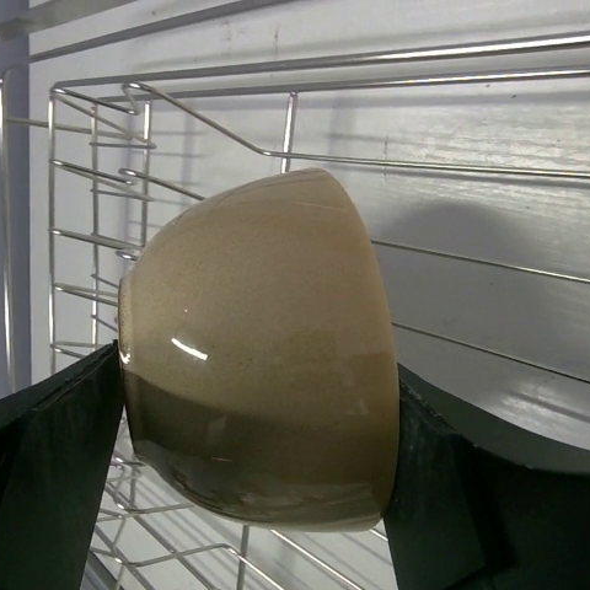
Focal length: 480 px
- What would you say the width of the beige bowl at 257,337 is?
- 6cm.
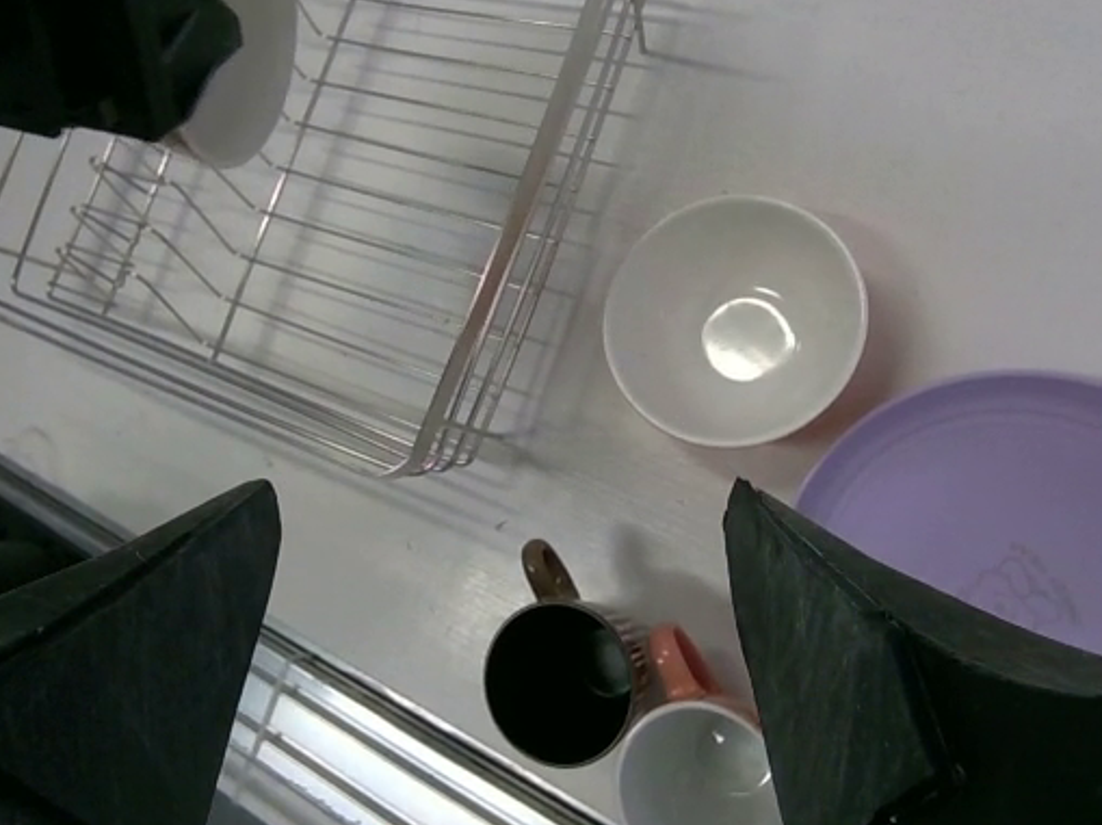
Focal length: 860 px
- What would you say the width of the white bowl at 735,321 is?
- 12cm.
